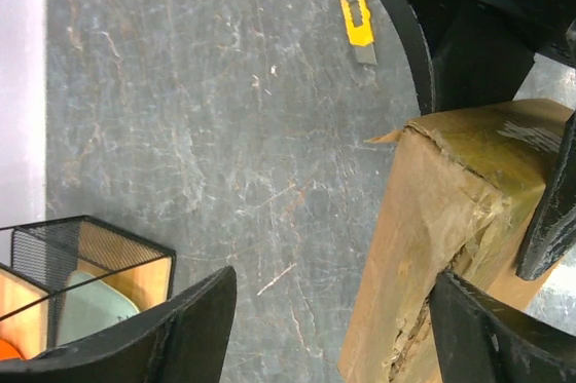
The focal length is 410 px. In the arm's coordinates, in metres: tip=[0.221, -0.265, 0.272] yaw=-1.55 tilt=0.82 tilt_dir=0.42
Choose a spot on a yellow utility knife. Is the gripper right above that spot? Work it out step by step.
Yellow utility knife: at (355, 18)
Going straight down, the gripper lands at: (365, 250)
Offset right in the picture: about -0.080 m
Offset up in the picture: about 0.176 m
Picture right, in the arm's axes = (cos(yaw), sin(yaw)) = (cos(-1.55), sin(-1.55)) = (0.021, -1.000)
Picture up, in the arm's axes = (-sin(yaw), cos(yaw)) = (1.000, 0.021)
Move = offset right * picture right + offset up * picture up = -0.080 * (0.021, -1.000) + 0.176 * (1.000, 0.021) = (0.174, 0.084) m
Goal = tip + move = (0.221, -0.265) + (0.174, 0.084) = (0.395, -0.181) m
Distance to move = sqrt(0.174^2 + 0.084^2) = 0.193 m
Lined up (within 0.02 m)? 0.193 >= 0.02, so no
